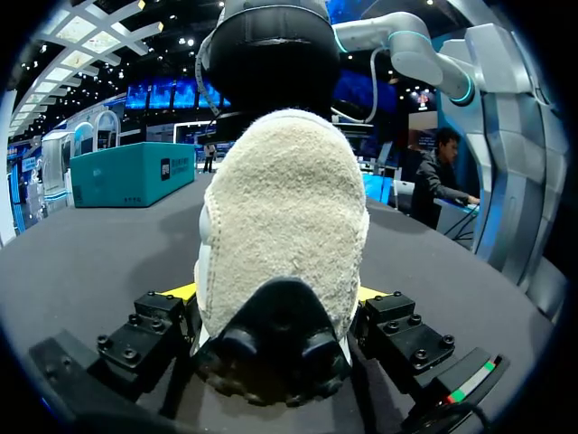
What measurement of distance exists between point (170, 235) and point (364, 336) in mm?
255

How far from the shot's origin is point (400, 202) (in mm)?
1561

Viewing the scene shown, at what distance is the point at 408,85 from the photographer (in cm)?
298.2

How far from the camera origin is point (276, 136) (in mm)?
60

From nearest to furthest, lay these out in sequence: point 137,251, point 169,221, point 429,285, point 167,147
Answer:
point 429,285
point 137,251
point 169,221
point 167,147

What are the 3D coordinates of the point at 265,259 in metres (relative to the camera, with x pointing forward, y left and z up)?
(0.058, 0.005, -0.013)

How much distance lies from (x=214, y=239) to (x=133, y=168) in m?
0.393

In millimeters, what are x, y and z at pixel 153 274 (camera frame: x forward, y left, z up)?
(150, 127, -57)

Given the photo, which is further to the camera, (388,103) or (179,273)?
(388,103)

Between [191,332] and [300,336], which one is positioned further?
[191,332]

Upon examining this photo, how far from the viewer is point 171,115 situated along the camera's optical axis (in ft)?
13.865

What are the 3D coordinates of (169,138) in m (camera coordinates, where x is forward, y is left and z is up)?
(4.476, 3.275, 2.239)

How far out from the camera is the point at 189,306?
0.245 feet

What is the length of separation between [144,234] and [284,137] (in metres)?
0.264

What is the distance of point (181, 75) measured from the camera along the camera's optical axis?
3774 mm

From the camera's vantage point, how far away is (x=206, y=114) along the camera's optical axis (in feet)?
15.045

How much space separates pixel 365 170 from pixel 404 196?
1207 millimetres

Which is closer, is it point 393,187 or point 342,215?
point 342,215

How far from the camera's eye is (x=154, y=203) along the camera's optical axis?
14.29 inches

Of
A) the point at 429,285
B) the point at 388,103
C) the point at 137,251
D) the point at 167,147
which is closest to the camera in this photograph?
the point at 429,285

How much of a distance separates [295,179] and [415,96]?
5205 mm

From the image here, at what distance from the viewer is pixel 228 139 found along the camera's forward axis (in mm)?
135

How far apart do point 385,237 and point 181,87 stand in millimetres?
6043
